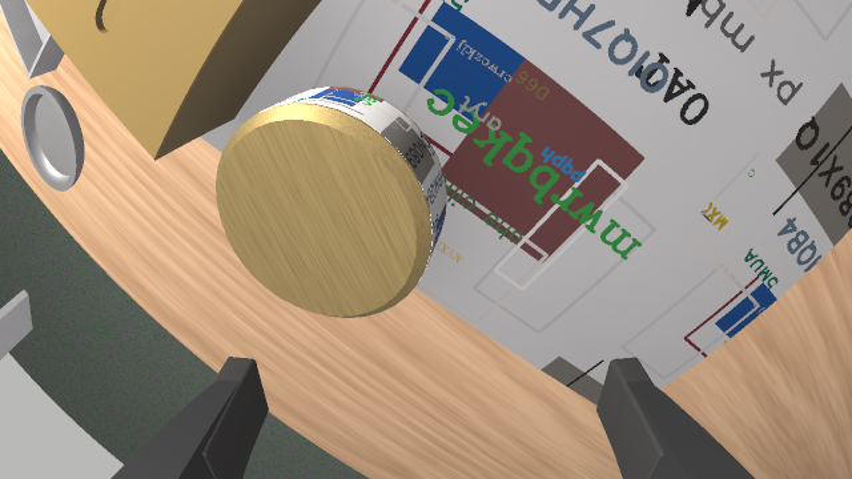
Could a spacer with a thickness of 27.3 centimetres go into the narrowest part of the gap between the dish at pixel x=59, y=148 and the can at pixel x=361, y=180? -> Nope.
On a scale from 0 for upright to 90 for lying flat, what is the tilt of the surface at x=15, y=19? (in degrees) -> 1°.
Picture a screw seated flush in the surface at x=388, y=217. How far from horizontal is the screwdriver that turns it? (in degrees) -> 90°.
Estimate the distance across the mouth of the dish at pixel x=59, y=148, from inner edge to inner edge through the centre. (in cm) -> 6.1 centimetres.
